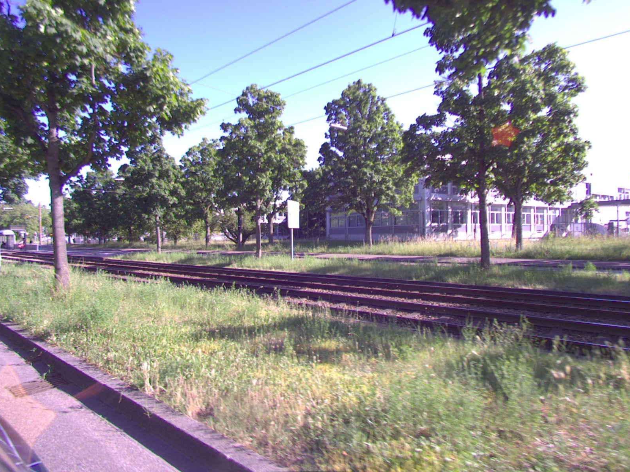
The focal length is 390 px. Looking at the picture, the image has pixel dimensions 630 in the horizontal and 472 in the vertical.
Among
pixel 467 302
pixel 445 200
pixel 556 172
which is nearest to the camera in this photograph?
pixel 467 302

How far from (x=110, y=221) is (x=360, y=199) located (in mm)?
46805

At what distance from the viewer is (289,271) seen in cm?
1751

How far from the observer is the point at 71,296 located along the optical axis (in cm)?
820

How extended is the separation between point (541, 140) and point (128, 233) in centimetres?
6478

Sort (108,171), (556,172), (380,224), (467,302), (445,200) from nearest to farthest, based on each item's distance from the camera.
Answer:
(108,171), (467,302), (556,172), (445,200), (380,224)

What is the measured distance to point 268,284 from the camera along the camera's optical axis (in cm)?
1427

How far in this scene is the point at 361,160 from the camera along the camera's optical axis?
31.9m

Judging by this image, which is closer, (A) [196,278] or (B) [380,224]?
(A) [196,278]

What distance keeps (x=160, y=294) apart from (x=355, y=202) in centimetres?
2513

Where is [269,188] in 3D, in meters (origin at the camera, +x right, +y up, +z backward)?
(-2.37, 2.37, -20.41)

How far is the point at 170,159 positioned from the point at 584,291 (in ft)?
88.3

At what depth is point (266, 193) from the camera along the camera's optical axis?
20.0 meters

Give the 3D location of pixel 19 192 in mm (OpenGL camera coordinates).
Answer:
(-14511, 2102, -19260)

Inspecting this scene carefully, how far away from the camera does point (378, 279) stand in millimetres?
13963

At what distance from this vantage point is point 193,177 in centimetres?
4891

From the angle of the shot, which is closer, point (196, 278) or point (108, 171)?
point (108, 171)

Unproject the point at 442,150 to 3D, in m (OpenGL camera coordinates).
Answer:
(4.53, 2.95, -13.92)

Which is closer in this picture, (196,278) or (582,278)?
(582,278)

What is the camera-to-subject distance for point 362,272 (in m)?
15.6

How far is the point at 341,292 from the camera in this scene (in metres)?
12.0

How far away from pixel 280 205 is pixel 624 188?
6577 cm

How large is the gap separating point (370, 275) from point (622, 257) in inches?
580
